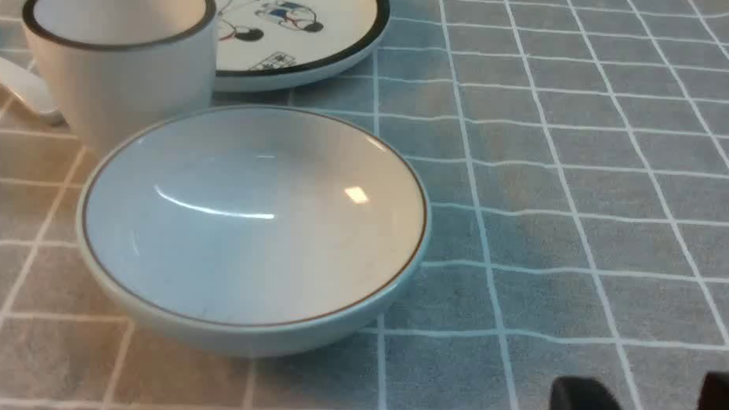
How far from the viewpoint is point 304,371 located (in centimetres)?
25.2

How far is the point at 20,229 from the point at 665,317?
0.265 metres

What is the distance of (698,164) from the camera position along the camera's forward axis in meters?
0.362

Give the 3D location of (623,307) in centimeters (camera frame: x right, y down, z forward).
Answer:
(10.5, 4.2, 28.4)

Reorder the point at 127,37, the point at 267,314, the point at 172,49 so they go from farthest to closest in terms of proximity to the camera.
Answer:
1. the point at 127,37
2. the point at 172,49
3. the point at 267,314

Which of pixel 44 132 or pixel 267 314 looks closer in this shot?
pixel 267 314

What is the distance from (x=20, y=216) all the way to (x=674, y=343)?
0.887ft

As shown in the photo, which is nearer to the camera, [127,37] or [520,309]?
[520,309]

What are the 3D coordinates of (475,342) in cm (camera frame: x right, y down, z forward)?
(4.2, 5.2, 26.7)

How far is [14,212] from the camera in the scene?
305 millimetres

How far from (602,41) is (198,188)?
290 mm

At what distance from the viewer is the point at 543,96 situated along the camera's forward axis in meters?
0.403

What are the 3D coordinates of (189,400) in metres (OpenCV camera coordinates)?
(-0.059, 0.067, 0.241)

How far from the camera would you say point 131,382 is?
24.5 centimetres

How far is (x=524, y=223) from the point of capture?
1.048ft

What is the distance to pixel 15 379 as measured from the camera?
24.4 centimetres

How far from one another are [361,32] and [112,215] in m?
0.209

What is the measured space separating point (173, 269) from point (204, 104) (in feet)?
0.296

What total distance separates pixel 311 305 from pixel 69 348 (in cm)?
8.7

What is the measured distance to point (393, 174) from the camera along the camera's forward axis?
0.279 m

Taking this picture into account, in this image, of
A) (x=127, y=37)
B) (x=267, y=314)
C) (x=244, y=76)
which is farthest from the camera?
(x=244, y=76)

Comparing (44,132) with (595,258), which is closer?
(595,258)

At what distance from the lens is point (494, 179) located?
342 mm
